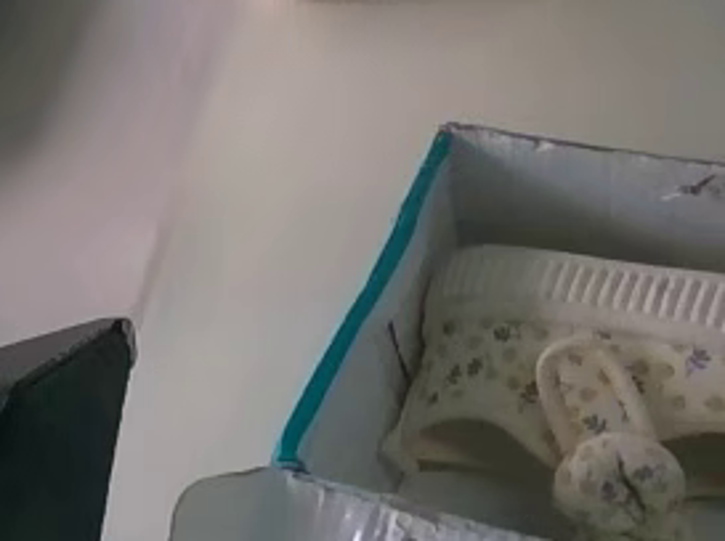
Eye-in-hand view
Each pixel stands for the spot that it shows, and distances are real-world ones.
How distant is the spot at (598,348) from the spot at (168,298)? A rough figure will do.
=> 19 centimeters.
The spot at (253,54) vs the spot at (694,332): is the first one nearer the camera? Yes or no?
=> No.
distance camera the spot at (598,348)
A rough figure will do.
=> 28 centimeters.
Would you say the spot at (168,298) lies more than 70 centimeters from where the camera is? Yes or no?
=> No.
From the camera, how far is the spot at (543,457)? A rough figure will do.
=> 29 centimeters.
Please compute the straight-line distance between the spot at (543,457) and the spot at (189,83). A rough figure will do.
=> 28 centimeters.
